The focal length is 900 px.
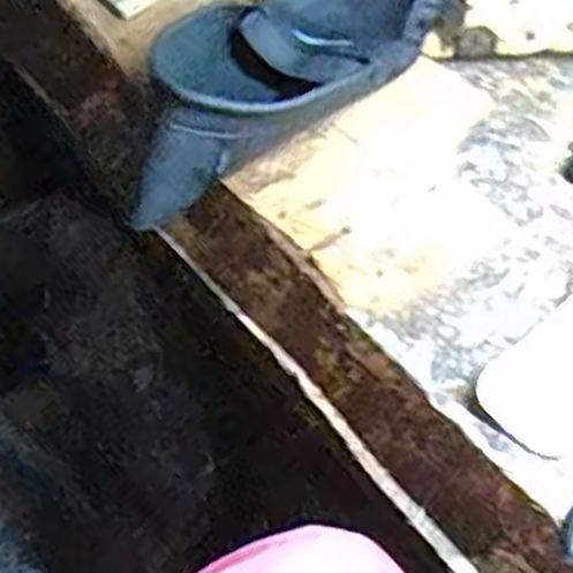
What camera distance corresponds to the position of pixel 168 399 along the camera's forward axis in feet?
2.73

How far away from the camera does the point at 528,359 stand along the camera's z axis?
0.46 metres

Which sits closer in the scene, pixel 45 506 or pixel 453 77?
pixel 453 77

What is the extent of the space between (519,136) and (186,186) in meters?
0.22

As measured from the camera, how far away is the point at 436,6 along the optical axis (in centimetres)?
57.8

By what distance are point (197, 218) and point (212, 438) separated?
324mm

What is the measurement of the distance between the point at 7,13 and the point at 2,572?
0.47 metres

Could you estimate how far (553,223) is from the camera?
1.755 ft

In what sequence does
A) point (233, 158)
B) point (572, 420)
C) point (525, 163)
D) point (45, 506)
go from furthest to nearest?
point (45, 506), point (525, 163), point (233, 158), point (572, 420)

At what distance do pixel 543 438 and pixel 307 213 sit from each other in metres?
0.18

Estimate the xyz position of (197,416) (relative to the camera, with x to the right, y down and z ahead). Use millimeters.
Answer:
(-81, 119, 830)

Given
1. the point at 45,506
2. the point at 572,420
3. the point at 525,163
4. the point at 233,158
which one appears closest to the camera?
the point at 572,420

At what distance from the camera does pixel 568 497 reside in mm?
437

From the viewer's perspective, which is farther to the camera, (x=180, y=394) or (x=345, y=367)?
(x=180, y=394)

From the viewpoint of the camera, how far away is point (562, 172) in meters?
0.56

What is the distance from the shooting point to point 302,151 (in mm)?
555

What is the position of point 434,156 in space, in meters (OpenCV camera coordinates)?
(0.091, -0.081, 0.555)

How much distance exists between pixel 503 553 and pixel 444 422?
7.4 centimetres

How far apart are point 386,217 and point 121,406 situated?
1.300 feet

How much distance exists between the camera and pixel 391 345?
48.2cm

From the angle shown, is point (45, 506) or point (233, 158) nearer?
point (233, 158)

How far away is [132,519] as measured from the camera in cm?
81.3

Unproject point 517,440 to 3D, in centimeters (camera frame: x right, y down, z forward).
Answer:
(11.5, 7.7, 45.0)
